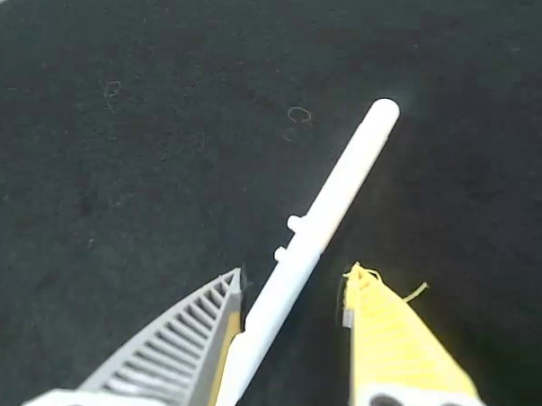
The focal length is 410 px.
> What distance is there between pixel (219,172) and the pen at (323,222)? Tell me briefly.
roughly 0.061m
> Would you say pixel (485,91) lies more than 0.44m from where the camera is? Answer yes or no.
no
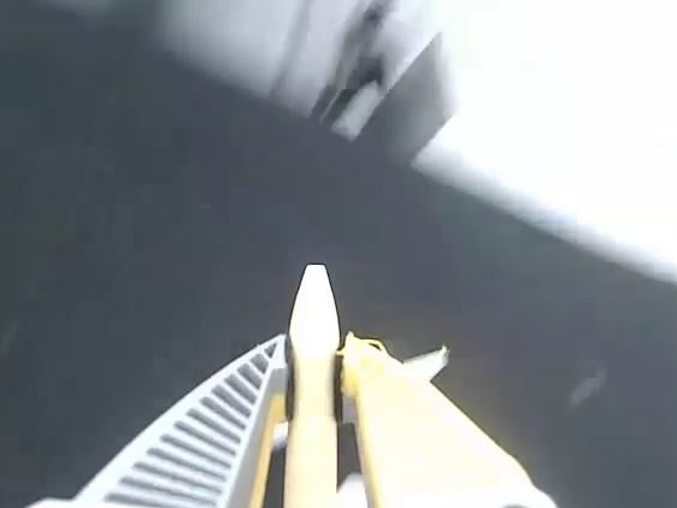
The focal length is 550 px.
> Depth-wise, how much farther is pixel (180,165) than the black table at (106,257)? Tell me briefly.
0.047m behind.
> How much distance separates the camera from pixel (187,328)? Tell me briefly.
0.283m.
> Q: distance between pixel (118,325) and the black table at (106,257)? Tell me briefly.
0.037m
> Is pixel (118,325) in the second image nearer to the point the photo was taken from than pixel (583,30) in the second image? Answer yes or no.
yes
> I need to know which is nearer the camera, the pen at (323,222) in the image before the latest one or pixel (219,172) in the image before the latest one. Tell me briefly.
The pen at (323,222) in the image before the latest one is closest.
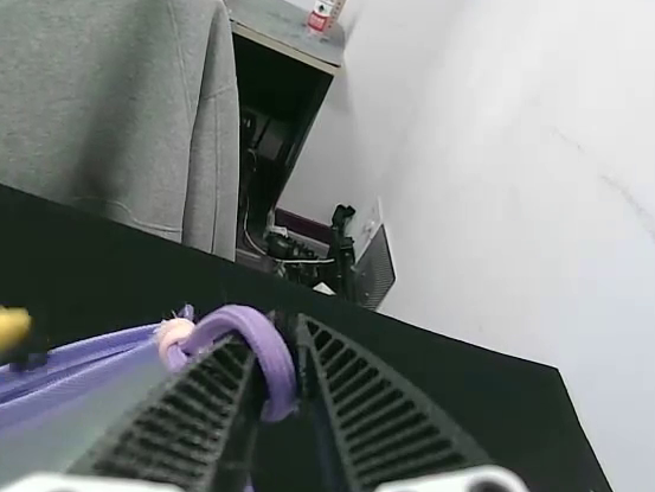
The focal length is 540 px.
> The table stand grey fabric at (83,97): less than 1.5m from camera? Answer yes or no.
yes
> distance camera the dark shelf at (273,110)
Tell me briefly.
About 1.946m.
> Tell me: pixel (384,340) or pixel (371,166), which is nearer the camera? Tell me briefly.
Looks like pixel (384,340).
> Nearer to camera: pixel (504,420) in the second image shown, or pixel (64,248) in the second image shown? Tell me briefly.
Going with pixel (64,248) in the second image shown.
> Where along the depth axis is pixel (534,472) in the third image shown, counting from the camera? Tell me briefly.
0.569m, roughly.
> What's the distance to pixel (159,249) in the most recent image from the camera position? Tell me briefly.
Roughly 0.592m from the viewpoint.
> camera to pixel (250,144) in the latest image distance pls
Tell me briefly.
Roughly 2.013m.
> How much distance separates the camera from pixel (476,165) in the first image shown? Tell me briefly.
Its depth is about 0.191m.
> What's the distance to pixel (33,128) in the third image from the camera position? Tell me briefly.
Somewhere near 0.669m.
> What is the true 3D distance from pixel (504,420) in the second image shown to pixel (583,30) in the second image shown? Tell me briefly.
I'd say 0.891m.
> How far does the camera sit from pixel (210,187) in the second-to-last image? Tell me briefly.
Around 0.331m.
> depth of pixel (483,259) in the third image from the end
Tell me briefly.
It's 0.176m away.
